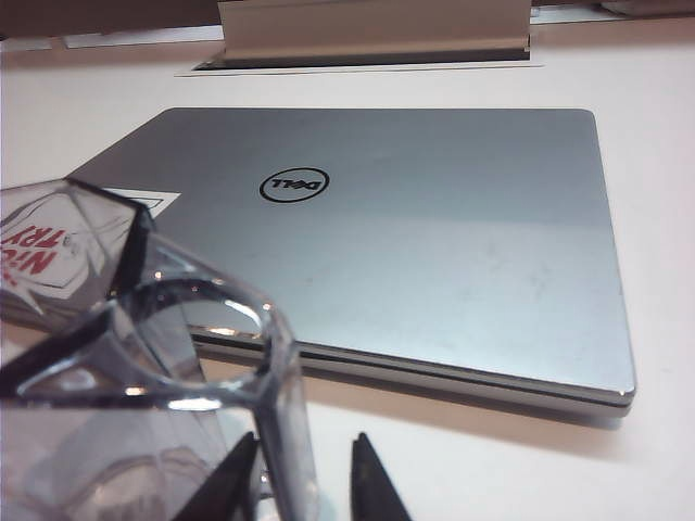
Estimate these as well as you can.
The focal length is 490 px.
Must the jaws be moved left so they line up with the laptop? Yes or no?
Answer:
no
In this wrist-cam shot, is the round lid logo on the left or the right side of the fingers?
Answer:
left
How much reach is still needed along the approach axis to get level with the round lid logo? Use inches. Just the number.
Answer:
7.8
